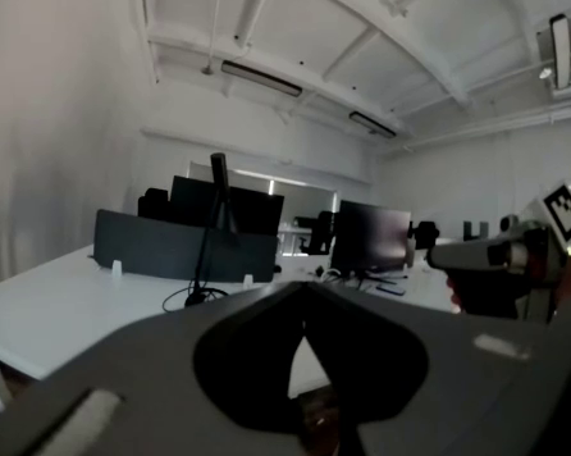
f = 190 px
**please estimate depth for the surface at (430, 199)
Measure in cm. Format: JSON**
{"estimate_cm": 339.4}

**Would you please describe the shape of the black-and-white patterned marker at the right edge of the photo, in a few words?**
Flat and square, tilted at an angle.

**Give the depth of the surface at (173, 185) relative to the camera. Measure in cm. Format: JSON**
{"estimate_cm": 88.6}

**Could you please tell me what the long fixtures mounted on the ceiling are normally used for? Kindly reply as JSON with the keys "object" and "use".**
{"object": "ceiling light fixture", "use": "lighting up the room"}

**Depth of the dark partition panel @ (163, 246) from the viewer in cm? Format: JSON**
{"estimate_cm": 78.2}

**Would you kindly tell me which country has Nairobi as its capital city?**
Nairobi is the capital city of Kenya.

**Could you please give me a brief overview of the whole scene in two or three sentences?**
This is a wide-angle view of an indoor workspace with white walls and a high white ceiling crossed by beams and pipes. White work surfaces hold dark screens, a low dark panel, cables and other equipment, with part of a robotic-looking device on the right. The dark parts of the gripper fill the bottom of the view.

